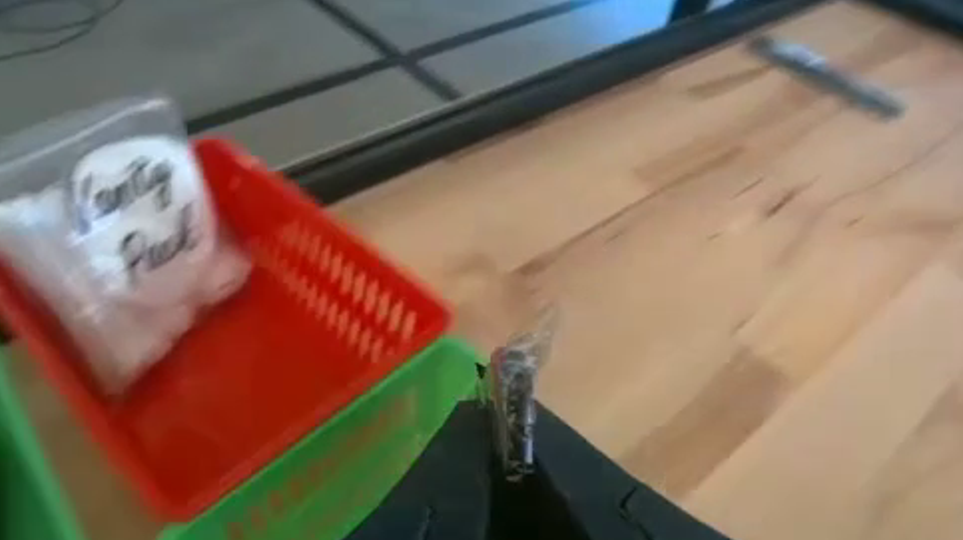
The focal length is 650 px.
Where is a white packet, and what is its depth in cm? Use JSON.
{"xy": [80, 190], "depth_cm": 22.8}
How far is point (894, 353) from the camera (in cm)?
31.1
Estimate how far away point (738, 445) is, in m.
0.270
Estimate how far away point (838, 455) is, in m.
0.270
